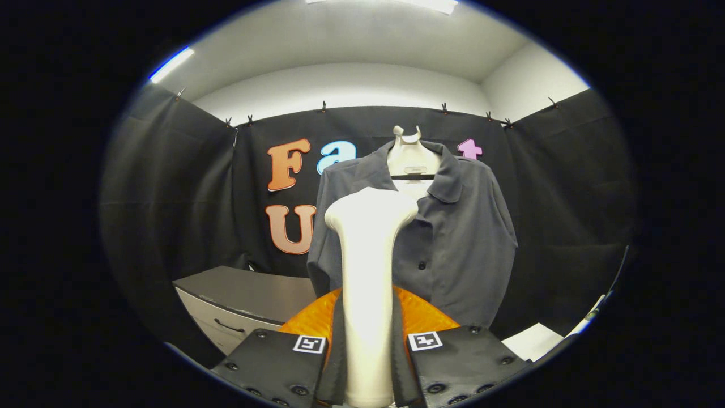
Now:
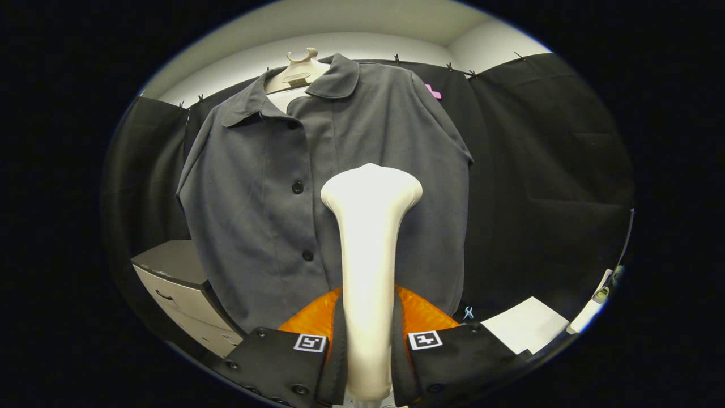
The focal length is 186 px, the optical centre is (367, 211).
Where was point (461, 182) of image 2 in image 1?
[510, 261]
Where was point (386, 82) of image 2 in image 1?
[477, 185]
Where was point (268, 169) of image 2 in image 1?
[403, 250]
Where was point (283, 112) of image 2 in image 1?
[414, 208]
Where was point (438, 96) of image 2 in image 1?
[480, 150]
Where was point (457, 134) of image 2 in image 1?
[513, 231]
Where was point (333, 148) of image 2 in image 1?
[446, 239]
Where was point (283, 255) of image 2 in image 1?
hidden
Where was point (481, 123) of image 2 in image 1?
[513, 175]
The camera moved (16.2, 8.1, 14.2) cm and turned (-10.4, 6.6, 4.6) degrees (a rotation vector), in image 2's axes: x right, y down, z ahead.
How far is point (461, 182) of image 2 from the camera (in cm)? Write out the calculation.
Match in image 1: (510, 261)
Lens distortion: too large to triangulate
Depth ~ 20.4 cm
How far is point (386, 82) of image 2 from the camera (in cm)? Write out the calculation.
Match in image 1: (477, 185)
Lens distortion: too large to triangulate
Depth ~ 22.0 cm
